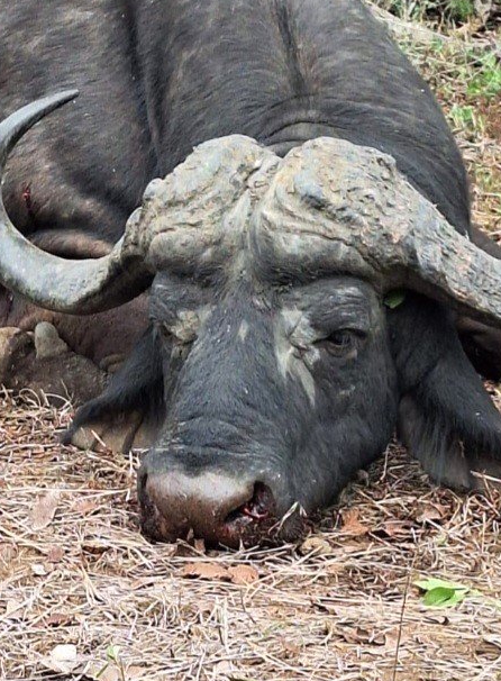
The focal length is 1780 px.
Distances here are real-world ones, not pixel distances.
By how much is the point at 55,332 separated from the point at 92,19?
3.57 feet

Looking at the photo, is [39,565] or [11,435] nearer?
[39,565]

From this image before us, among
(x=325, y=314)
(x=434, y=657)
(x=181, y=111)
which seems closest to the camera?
(x=434, y=657)

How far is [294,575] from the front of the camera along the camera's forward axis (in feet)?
13.8

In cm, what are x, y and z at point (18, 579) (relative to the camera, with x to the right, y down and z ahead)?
(-54, 56, 419)

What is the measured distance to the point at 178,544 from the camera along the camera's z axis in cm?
432

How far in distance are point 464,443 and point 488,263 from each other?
1.61 feet

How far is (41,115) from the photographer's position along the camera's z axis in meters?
5.05

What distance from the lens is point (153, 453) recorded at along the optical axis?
4344 millimetres

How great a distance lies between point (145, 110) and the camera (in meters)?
5.66

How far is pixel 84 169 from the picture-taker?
5.67 meters

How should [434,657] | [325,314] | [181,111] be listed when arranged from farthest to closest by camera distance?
[181,111] > [325,314] > [434,657]

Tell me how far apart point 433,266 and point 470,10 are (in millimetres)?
4814

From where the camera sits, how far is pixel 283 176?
180 inches

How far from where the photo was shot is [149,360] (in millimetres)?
4888

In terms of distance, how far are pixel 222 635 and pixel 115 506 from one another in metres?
0.88

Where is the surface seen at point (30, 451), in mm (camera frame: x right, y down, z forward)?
(-627, 316, 5111)

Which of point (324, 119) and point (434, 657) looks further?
point (324, 119)

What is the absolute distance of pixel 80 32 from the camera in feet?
19.2

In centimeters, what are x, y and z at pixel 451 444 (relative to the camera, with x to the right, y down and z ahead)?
(53, 27, 479)

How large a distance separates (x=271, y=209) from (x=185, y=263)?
26cm

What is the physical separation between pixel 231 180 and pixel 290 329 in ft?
1.42

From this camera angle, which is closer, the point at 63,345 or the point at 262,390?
the point at 262,390
